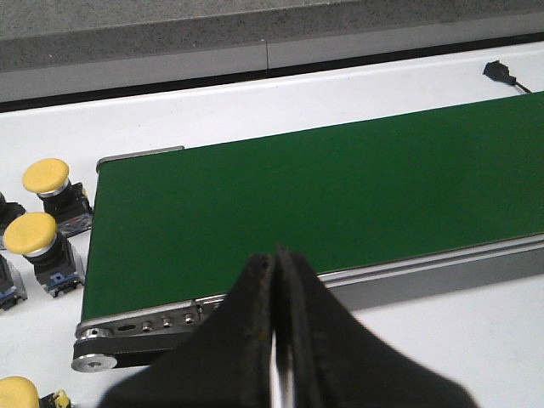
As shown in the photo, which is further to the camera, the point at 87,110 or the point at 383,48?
the point at 383,48

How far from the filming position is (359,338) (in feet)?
0.241

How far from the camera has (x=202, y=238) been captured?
1.051 feet

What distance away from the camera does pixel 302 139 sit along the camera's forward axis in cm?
38.5

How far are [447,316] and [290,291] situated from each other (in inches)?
11.67

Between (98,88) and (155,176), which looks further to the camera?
(98,88)

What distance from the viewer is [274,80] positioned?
0.562 metres

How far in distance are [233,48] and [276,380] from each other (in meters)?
0.480

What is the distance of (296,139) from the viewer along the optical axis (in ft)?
1.265

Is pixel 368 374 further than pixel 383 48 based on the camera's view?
No

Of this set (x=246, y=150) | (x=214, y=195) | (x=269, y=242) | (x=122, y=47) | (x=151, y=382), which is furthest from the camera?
(x=122, y=47)

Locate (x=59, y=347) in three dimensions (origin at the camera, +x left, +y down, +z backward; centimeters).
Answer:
(17.2, 13.1, -33.9)

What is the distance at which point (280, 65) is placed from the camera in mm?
565

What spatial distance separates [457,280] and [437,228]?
6.0 centimetres

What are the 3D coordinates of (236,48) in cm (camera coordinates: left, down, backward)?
(4.5, -17.3, -52.8)

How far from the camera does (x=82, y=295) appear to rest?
36.8 centimetres

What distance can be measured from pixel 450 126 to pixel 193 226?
0.250 metres

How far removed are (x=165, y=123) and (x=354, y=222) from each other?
0.291 m

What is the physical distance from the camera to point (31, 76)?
0.513 meters

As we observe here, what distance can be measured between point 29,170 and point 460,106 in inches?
15.71

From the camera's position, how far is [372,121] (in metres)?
0.397

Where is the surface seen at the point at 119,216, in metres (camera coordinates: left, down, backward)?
(0.124, 0.025, -0.337)

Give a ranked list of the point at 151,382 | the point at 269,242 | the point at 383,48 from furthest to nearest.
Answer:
the point at 383,48, the point at 269,242, the point at 151,382
